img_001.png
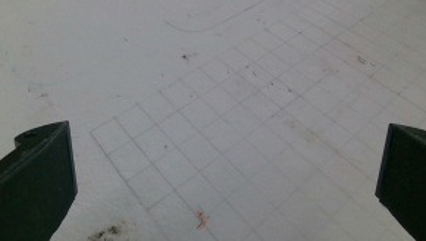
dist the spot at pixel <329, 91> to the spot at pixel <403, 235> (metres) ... 0.109
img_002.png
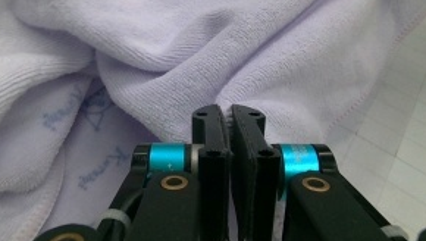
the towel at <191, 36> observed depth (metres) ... 0.146
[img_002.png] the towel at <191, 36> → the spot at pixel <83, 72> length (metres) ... 0.058
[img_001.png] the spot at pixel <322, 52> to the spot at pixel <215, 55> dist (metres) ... 0.091
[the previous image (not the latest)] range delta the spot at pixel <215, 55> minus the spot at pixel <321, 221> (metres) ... 0.082
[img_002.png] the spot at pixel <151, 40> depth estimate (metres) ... 0.142
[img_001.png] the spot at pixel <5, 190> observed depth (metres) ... 0.061
